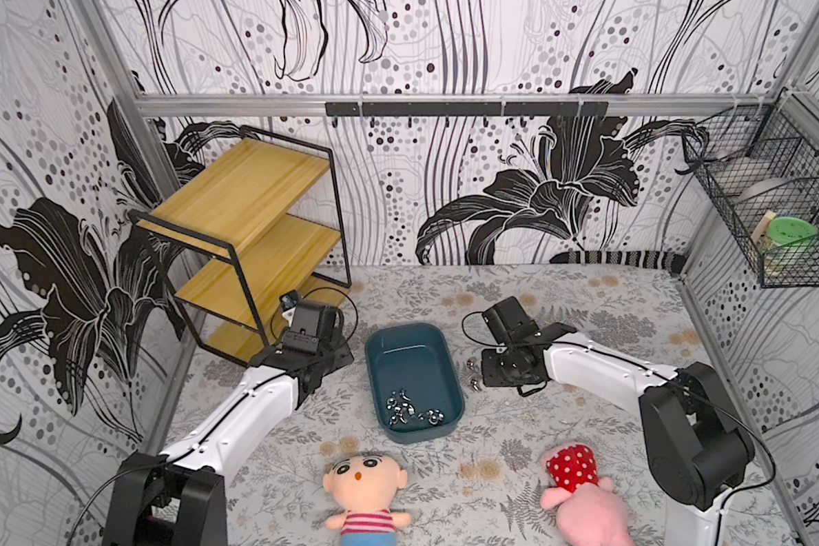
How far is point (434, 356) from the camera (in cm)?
106.1
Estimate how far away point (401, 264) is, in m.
1.270
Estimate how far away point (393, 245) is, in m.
1.231
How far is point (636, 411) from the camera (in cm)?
56.7
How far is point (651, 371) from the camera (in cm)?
57.1
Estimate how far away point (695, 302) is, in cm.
122.9
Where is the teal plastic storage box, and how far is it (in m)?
(417, 363), 1.047 m
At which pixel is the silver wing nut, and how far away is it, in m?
(470, 362), 1.045 m
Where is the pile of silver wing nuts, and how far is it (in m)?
(400, 410), 0.979 m
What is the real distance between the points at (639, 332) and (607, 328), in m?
0.070
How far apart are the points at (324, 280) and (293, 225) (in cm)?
16.3
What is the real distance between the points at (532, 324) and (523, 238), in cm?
47.9
